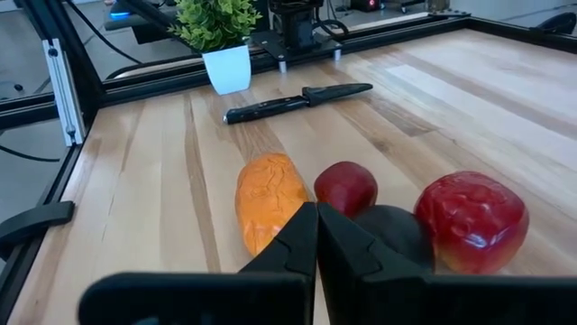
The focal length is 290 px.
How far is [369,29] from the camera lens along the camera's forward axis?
24.29 inches

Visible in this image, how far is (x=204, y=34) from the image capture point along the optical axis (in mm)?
396

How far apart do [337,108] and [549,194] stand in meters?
0.230

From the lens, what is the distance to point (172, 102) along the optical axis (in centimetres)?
45.5

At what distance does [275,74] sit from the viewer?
0.504 m

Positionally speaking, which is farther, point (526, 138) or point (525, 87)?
point (525, 87)

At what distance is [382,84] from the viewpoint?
0.433 metres

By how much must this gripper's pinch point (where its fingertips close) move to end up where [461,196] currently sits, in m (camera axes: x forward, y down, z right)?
(0.065, 0.000, 0.091)

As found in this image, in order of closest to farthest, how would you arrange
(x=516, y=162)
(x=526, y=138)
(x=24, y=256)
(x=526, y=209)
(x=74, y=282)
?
(x=526, y=209) → (x=74, y=282) → (x=24, y=256) → (x=516, y=162) → (x=526, y=138)

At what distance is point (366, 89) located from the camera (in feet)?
1.338

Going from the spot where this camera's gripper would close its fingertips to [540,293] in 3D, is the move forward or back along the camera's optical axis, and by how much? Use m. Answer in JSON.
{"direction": "back", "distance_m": 0.073}

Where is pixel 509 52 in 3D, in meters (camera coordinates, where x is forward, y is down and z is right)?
(0.486, -0.185, 0.366)

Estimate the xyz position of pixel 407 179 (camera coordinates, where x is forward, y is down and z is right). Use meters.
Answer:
(0.266, 0.013, 0.106)

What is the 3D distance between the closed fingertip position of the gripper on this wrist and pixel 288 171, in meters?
0.105

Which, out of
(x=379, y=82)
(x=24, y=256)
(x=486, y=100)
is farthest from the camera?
(x=379, y=82)

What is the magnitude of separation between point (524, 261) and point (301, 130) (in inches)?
9.27

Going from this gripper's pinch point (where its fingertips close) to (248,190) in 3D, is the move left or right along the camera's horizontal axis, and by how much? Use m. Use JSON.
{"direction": "left", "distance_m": 0.038}

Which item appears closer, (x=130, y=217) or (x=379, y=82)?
(x=130, y=217)

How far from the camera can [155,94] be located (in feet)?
1.570

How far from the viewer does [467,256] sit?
0.550ft

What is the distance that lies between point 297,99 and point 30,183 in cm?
32.0

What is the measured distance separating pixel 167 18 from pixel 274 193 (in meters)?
0.361

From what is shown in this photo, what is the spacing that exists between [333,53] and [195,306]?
553mm

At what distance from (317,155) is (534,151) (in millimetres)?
205

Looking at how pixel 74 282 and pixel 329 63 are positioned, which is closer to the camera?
pixel 74 282

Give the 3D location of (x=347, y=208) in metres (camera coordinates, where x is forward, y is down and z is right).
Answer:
(0.206, 0.030, 0.041)

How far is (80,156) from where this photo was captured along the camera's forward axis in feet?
1.156
